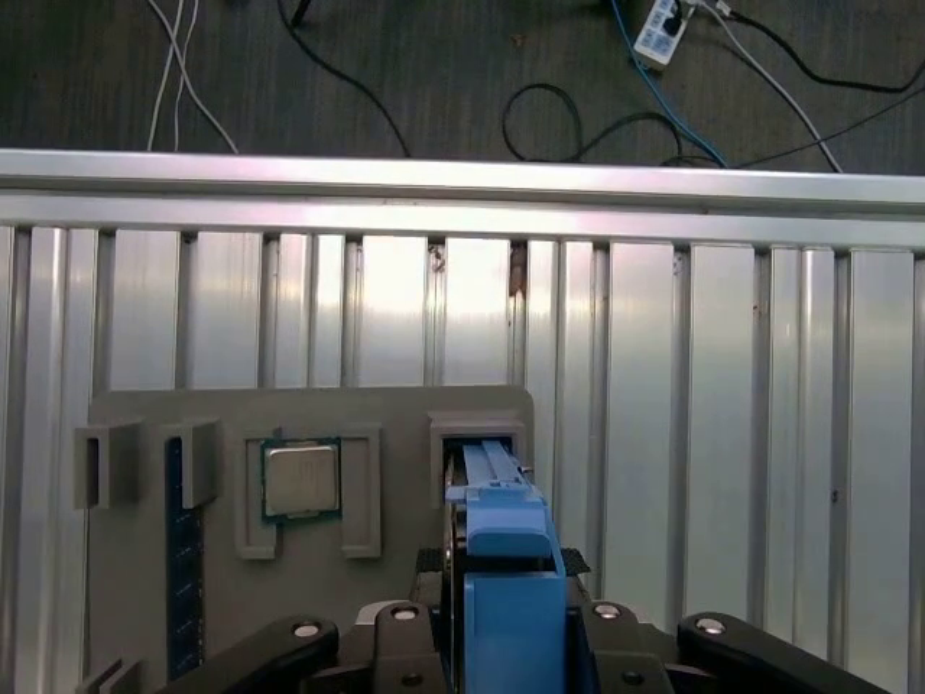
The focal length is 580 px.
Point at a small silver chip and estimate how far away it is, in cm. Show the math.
Pixel: (299, 473)
Opposite edges: (263, 481), (337, 478)
Size in pixels = sqrt((337 - 263)^2 + (481 - 478)^2) = 74 px
Real size ≈ 3.2 cm
Depth = focal length * real size / size in pixels = 580 * 3.2 / 74 = 25.1 cm
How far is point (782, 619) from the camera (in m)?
0.277
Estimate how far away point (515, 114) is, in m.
1.130
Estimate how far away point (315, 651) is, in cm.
10.2
